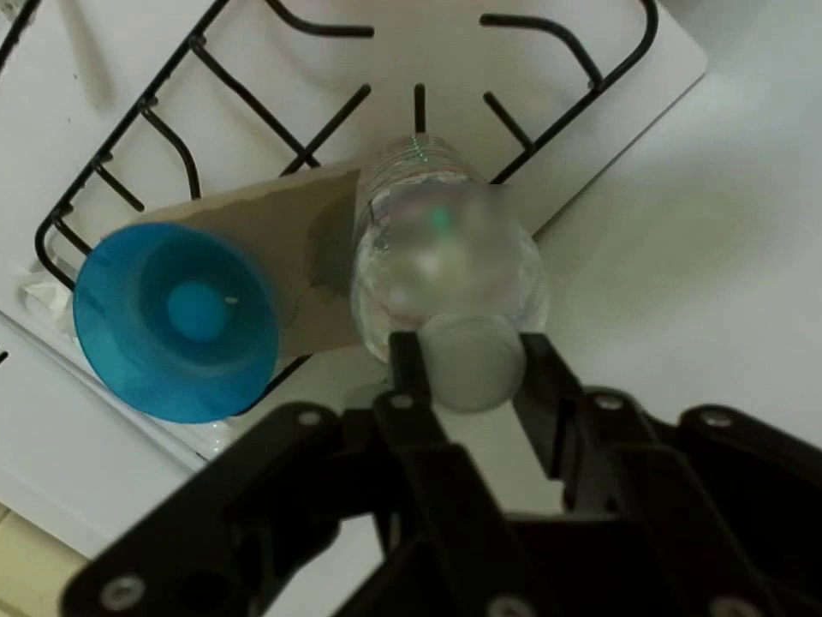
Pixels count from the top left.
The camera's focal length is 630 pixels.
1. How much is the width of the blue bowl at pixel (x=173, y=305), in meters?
0.120
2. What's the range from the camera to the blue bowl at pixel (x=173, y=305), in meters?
0.398
